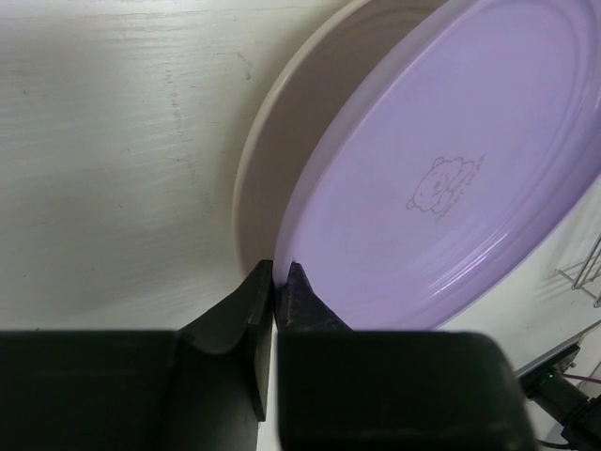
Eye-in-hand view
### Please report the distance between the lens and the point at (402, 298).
214 millimetres

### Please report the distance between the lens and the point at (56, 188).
136 millimetres

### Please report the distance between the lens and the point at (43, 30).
113 millimetres

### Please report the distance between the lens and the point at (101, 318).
172 millimetres

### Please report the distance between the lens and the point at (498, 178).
188 millimetres

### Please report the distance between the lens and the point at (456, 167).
166 millimetres

